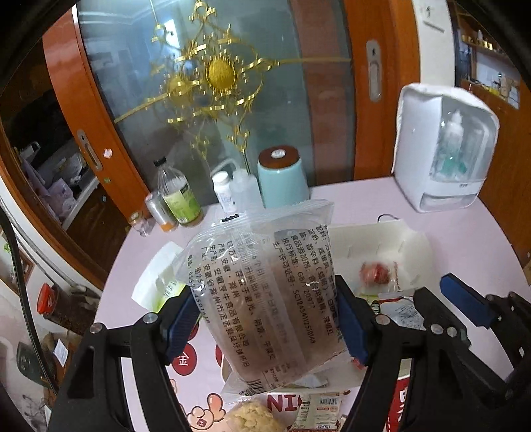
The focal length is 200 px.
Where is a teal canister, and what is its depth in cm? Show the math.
Pixel: (281, 171)
Opposite edges: (259, 180), (303, 171)
Size in pixels = sqrt((303 - 259)^2 + (180 - 171)^2) = 45 px
Actual size: about 9.7 cm
Distance from the camera = focal length * actual size / size in pixels = 200 * 9.7 / 45 = 43.1 cm
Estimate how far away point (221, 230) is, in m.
0.104
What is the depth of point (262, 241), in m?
0.096
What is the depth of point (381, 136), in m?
0.442
